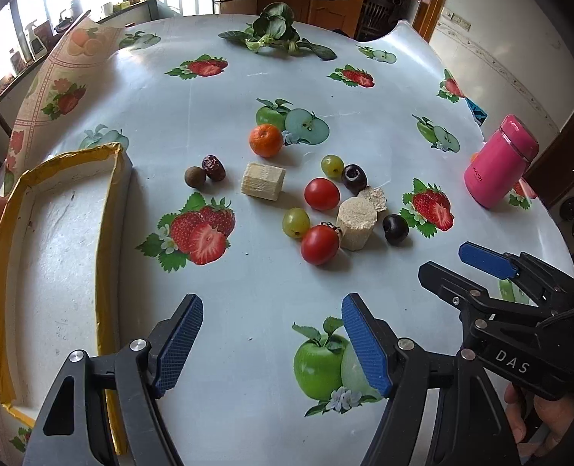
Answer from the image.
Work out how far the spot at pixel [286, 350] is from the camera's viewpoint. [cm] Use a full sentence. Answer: In camera coordinates, the spot at pixel [286, 350] has a depth of 15.9cm.
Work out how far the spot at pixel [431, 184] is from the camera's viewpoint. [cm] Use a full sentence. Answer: In camera coordinates, the spot at pixel [431, 184] has a depth of 25.3cm.
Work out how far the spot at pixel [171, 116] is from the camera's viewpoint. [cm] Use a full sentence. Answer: In camera coordinates, the spot at pixel [171, 116] has a depth of 24.1cm.
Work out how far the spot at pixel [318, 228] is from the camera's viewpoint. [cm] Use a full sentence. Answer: In camera coordinates, the spot at pixel [318, 228] has a depth of 18.4cm.
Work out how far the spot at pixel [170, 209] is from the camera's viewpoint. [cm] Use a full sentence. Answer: In camera coordinates, the spot at pixel [170, 209] has a depth of 20.4cm.
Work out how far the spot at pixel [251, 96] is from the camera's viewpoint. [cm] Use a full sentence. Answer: In camera coordinates, the spot at pixel [251, 96] has a depth of 26.8cm.
